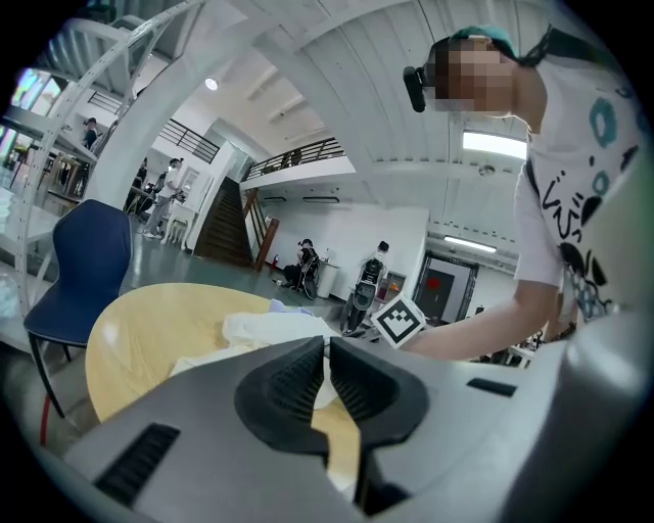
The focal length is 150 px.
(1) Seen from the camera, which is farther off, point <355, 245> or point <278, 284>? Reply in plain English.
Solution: I think point <355, 245>.
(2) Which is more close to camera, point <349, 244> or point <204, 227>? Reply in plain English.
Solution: Point <204, 227> sits closer.
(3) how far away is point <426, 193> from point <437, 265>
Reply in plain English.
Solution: I get 15.5 feet.
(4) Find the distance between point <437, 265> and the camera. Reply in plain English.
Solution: 19.2 feet from the camera.
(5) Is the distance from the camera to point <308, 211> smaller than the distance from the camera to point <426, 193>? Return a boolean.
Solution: false
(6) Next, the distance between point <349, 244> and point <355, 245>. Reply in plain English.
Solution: roughly 0.4 feet
